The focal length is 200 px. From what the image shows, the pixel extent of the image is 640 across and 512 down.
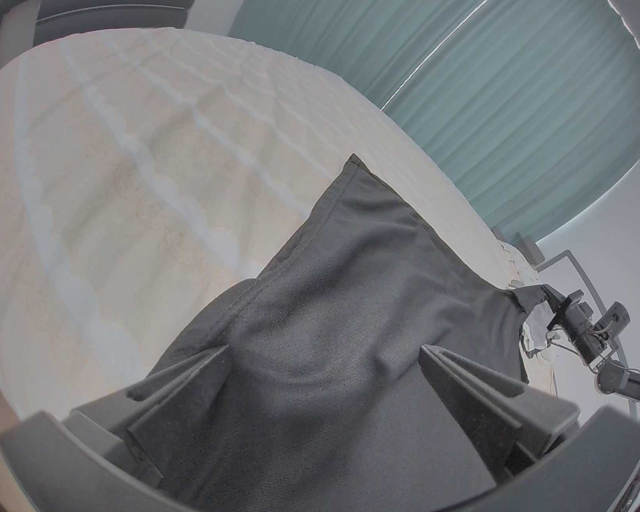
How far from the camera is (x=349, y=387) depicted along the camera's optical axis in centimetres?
10.3

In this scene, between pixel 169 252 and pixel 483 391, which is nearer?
pixel 483 391

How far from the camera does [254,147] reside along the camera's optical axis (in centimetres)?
17.6

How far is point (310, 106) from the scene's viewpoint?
0.327 m

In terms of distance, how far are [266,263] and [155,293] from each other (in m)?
0.065

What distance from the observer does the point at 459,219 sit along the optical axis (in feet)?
1.778

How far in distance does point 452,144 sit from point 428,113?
0.279 m

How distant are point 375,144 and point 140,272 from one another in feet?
1.554

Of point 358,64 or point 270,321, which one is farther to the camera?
point 358,64

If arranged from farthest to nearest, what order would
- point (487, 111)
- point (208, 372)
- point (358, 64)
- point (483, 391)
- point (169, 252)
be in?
point (358, 64) > point (487, 111) > point (169, 252) > point (208, 372) > point (483, 391)

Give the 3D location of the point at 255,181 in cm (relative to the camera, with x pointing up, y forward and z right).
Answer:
(6.0, 15.5, -5.2)

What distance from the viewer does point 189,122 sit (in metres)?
0.143

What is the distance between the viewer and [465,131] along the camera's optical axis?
3.560 ft

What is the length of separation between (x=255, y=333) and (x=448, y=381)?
0.293 ft

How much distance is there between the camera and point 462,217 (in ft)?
1.987

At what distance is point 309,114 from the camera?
0.299 metres

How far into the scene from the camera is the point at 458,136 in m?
1.128

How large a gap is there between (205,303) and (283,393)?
59 mm

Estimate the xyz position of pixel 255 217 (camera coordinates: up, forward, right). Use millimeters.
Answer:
(27, 139, -46)

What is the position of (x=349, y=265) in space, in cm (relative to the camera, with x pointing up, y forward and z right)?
(-0.8, 15.8, 2.3)

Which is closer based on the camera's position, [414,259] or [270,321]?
[270,321]

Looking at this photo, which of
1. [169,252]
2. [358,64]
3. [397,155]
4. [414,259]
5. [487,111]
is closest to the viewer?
[169,252]

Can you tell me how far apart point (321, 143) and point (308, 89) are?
0.278m
